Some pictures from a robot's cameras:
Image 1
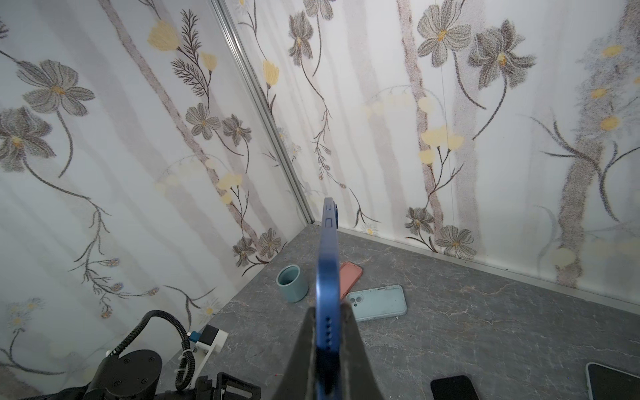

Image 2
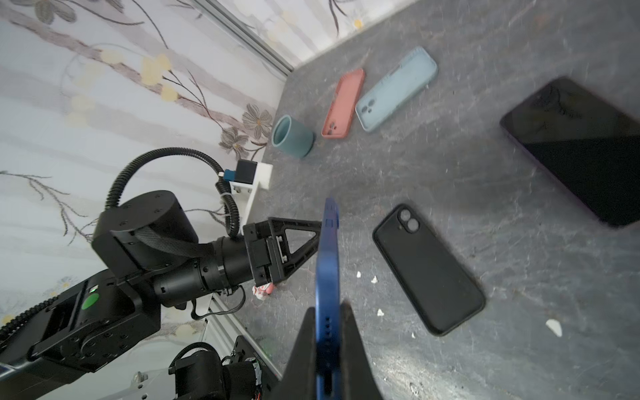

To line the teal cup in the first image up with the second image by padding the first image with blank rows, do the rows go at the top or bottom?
bottom
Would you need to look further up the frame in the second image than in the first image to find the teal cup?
yes
